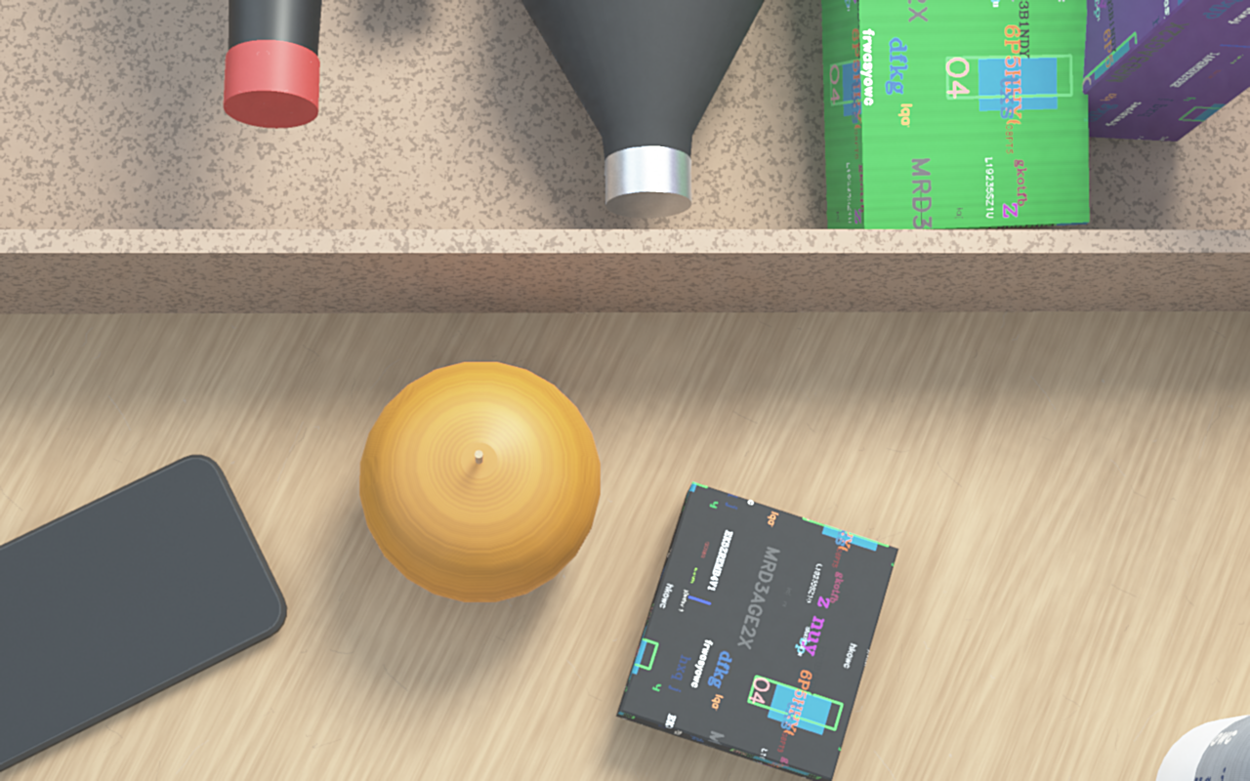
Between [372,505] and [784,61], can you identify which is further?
[784,61]

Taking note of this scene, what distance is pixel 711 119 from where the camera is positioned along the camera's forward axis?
2.404 feet

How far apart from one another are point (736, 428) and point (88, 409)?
23.3cm

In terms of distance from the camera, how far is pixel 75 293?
2.228ft

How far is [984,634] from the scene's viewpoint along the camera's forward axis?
0.70 meters

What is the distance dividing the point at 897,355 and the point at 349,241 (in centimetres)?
21.0

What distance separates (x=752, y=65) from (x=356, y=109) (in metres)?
0.15

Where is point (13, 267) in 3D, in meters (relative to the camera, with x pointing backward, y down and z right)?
(-0.648, -0.041, -0.203)

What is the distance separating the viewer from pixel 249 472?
0.70 m

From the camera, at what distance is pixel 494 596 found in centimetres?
64.6

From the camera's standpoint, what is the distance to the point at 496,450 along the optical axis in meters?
0.63

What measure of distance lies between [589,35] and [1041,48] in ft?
0.53

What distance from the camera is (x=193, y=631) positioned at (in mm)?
674

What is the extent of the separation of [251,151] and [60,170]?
0.228 ft

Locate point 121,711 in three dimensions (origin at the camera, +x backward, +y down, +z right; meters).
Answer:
(-0.671, 0.110, -0.173)

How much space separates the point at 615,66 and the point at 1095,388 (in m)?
0.22

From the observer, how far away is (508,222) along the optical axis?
0.72 metres

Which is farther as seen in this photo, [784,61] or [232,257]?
[784,61]

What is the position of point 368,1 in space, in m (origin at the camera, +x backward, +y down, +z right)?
(-0.735, -0.147, -0.097)

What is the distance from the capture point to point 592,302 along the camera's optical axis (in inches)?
27.65
